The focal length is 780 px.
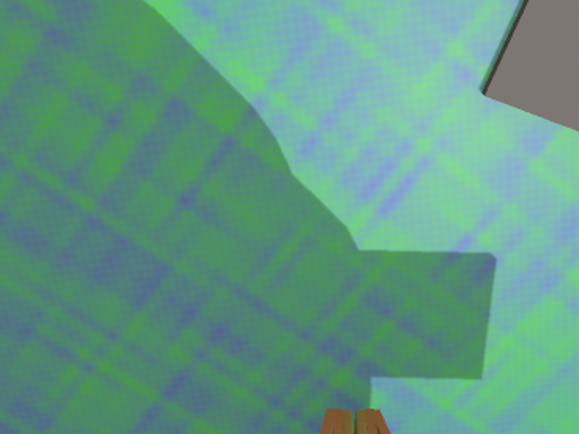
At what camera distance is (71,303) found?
135 mm

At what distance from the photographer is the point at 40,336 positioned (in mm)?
138

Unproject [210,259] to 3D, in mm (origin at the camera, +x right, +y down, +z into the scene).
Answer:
(-13, 7, 131)

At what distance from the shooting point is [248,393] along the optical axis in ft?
0.463

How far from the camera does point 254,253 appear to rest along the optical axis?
0.130 metres

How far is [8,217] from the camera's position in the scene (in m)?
0.129

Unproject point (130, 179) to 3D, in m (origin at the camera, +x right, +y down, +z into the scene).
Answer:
(-0.026, -0.006, 0.126)

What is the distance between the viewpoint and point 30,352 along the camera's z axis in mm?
139

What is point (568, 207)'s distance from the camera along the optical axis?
0.126 m

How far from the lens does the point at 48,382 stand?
0.141 metres

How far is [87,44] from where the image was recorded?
0.118 metres
